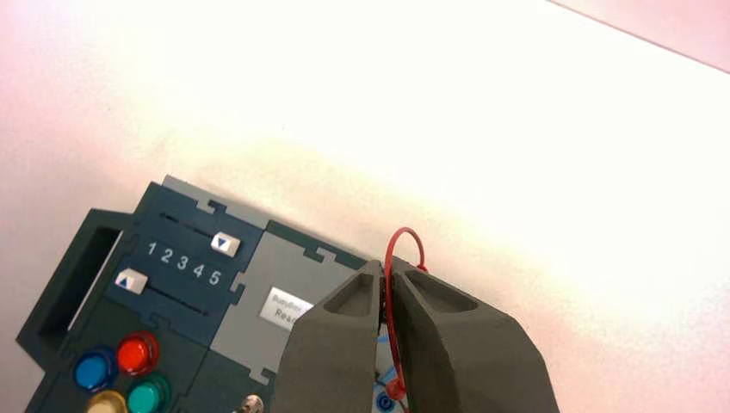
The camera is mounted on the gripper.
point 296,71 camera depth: 0.41 m
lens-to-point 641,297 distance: 0.34 m
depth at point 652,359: 0.33 m
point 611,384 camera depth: 0.33 m
